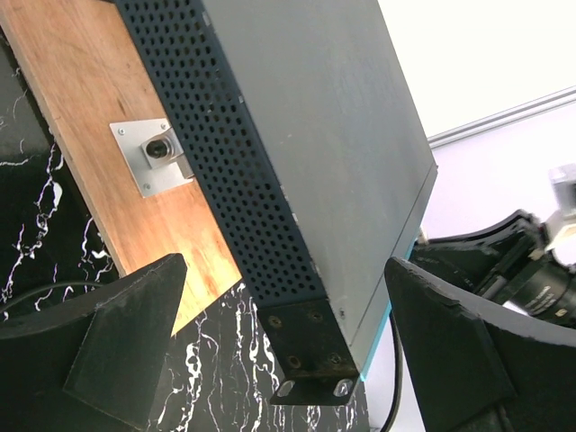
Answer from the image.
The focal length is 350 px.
How far is the surface at (262,238) from where the picture was taken?
=> Estimated at 0.161 m.
Is the surface at (434,191) farther from the camera than the small metal bracket at (154,155), or is it the other way around?
=> It's the surface at (434,191).
Let me check the distance from the small metal bracket at (154,155) to the surface at (29,200).
=> Around 0.141 m.
Identify the one closer to the camera: the surface at (29,200) or the surface at (353,270).
=> the surface at (353,270)
